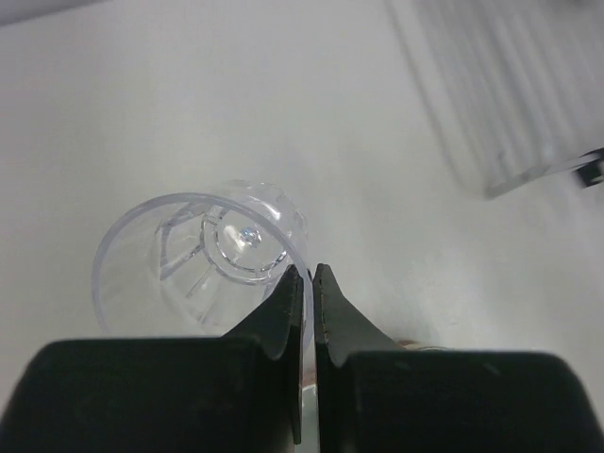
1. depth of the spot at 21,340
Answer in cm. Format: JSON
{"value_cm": 35.9}
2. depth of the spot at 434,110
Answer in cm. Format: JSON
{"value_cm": 40.7}
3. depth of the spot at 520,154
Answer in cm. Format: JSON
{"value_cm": 40.1}
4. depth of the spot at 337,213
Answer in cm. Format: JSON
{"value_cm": 38.6}
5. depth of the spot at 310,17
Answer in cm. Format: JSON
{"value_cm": 42.3}
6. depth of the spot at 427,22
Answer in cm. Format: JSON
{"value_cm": 42.5}
